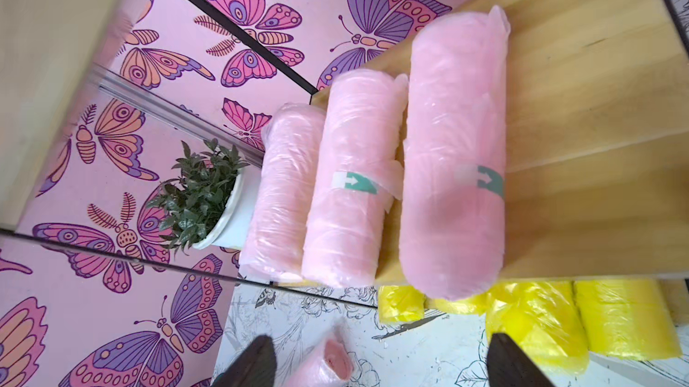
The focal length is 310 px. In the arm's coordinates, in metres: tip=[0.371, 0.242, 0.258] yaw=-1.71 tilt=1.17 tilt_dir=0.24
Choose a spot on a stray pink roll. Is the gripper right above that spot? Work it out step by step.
Stray pink roll: pixel (321, 376)
Going straight down, the gripper lands at: (579, 376)
Error right in the picture ≈ -0.262 m
Error up in the picture ≈ 0.002 m
Picture right, in the arm's axes = (cos(yaw), sin(yaw)) = (cos(-1.71), sin(-1.71)) = (-0.139, -0.990)
Picture up, in the arm's axes = (-sin(yaw), cos(yaw)) = (0.990, -0.139)
Move = error right · picture right + error up · picture up = -0.262 · (-0.139, -0.990) + 0.002 · (0.990, -0.139) = (0.038, 0.259) m
Goal = tip + move = (0.371, 0.242) + (0.038, 0.259) = (0.409, 0.501) m
Length of the move = √(0.038² + 0.259²) = 0.262 m
Lined up (within 0.02 m)? 0.262 ≥ 0.02, so no
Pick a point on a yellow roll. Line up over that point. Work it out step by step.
Yellow roll: pixel (624, 313)
Going straight down, the gripper lands at: (579, 376)
Error right in the picture ≈ 0.050 m
Error up in the picture ≈ 0.033 m
Picture right, in the arm's axes = (cos(yaw), sin(yaw)) = (cos(-1.71), sin(-1.71)) = (-0.139, -0.990)
Picture up, in the arm's axes = (-sin(yaw), cos(yaw)) = (0.990, -0.139)
Move = error right · picture right + error up · picture up = 0.050 · (-0.139, -0.990) + 0.033 · (0.990, -0.139) = (0.026, -0.054) m
Goal = tip + move = (0.371, 0.242) + (0.026, -0.054) = (0.397, 0.188) m
Length of the move = √(0.026² + (-0.054)²) = 0.060 m
Lined up before the move (within 0.02 m)? 0.060 ≥ 0.02, so no
